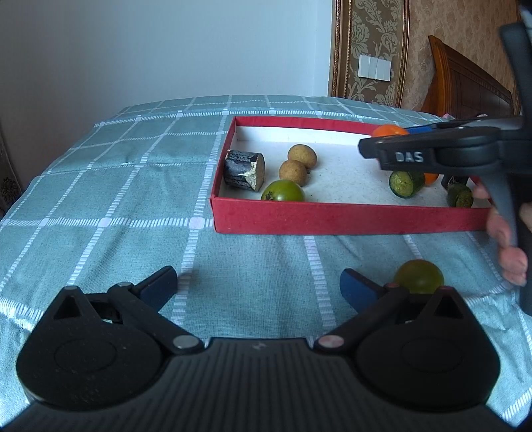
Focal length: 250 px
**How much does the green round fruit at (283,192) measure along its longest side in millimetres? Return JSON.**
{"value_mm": 29}

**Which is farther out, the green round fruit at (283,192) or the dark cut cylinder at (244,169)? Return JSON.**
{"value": "dark cut cylinder"}

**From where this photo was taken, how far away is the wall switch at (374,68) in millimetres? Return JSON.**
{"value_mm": 764}

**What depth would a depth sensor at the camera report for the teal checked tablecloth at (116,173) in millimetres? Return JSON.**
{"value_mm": 264}

